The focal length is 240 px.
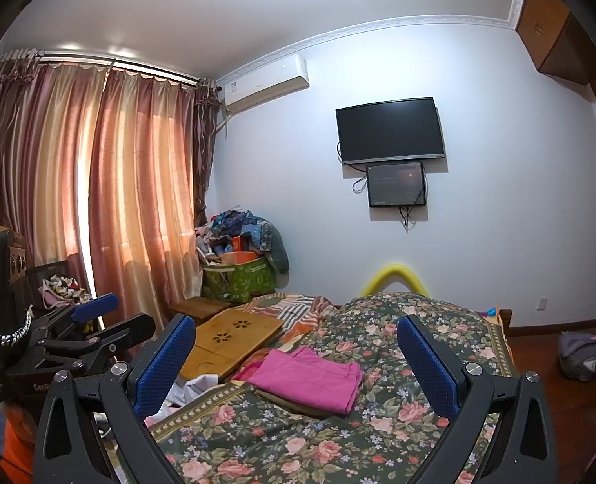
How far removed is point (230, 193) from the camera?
2.25 meters

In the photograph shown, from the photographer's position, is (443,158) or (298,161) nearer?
(443,158)

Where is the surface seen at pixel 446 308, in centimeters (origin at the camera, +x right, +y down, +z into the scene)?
(60.0, 26.2, 82.2)

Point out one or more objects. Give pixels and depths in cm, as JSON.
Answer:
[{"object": "wooden lap tray", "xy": [231, 339], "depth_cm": 89.2}]

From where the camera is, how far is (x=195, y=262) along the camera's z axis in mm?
1876

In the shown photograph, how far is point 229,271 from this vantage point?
1.76 metres

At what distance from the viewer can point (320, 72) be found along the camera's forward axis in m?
1.65

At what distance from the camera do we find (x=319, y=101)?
1.71m

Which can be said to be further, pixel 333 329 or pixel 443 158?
pixel 443 158

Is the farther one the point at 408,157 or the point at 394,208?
the point at 394,208

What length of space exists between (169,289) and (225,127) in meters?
1.65

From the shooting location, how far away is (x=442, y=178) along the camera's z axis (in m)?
1.38

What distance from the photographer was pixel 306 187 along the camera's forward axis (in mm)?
1878

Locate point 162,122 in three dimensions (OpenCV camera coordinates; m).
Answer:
(-1.194, -1.071, 1.718)

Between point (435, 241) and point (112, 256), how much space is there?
221.2cm

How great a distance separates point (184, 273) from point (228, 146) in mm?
1291

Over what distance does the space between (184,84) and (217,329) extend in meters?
2.35

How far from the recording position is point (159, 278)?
1.61 meters
